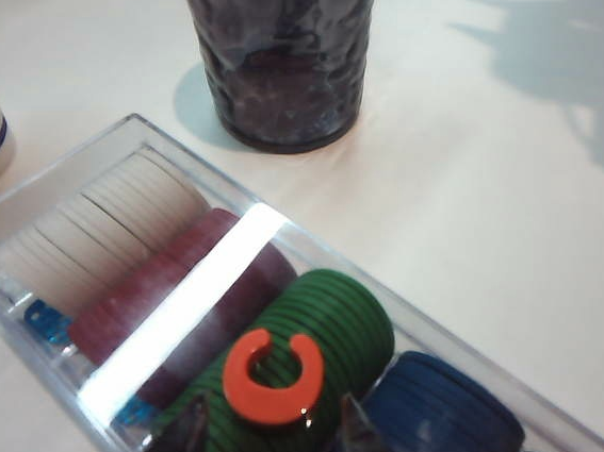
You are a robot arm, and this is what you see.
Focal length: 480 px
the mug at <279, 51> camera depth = 7 inches.
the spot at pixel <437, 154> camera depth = 9 inches.
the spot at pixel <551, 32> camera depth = 11 inches.
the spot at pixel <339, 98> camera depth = 8 inches.
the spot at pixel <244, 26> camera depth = 7 inches.
